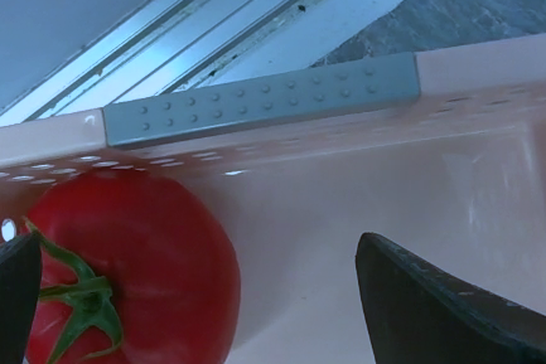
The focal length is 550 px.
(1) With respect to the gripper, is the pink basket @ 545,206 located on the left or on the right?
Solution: Right
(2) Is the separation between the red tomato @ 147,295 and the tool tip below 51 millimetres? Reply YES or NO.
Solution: YES
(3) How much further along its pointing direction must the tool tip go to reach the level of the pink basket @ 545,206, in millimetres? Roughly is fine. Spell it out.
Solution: Thirty-four millimetres
